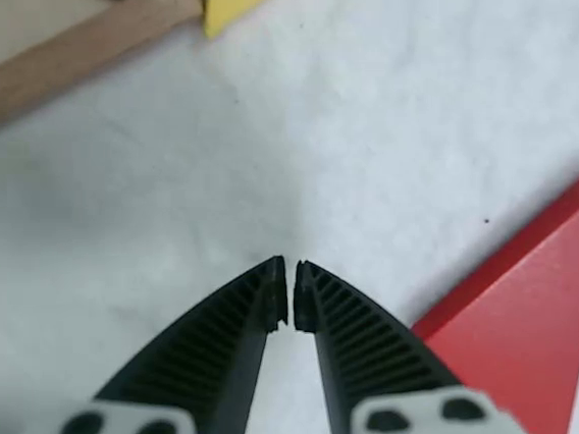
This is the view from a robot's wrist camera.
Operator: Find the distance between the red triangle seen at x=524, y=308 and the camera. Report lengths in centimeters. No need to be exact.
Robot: 13 centimeters, roughly.
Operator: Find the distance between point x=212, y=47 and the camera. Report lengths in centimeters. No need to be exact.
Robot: 11 centimeters, roughly.
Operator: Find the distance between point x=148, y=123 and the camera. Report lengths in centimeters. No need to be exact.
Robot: 12 centimeters, roughly.
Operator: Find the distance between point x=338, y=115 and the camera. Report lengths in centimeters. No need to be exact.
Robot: 12 centimeters, roughly.
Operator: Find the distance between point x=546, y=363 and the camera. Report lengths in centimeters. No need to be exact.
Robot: 13 centimeters, roughly.
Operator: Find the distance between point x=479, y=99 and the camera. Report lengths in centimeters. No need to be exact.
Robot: 11 centimeters, roughly.
